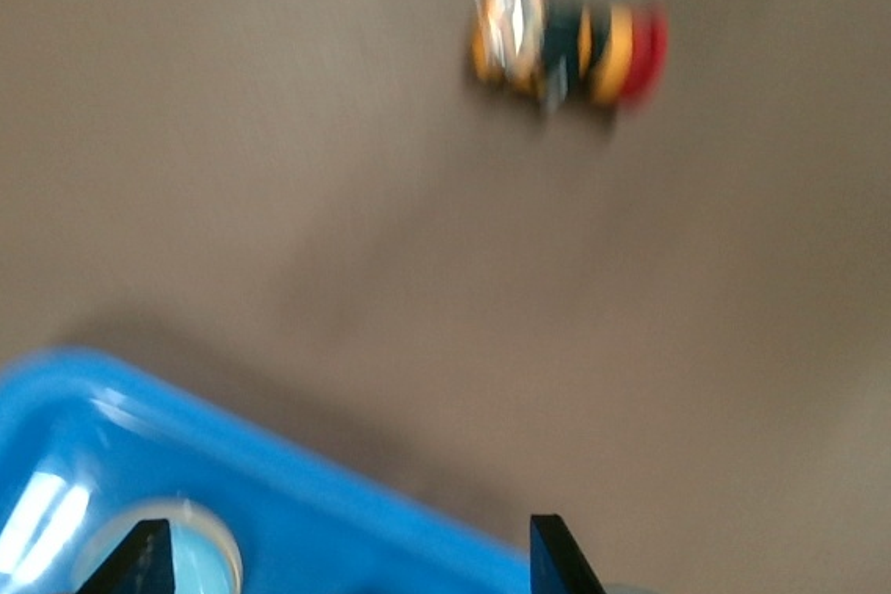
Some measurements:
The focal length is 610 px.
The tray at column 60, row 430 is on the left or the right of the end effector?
left
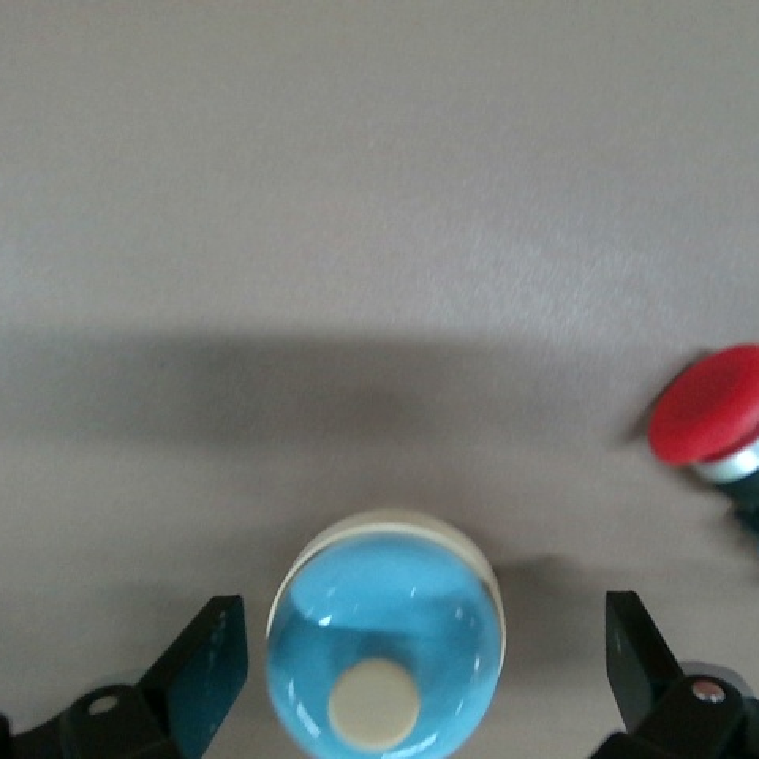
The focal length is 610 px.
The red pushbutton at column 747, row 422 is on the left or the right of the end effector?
right
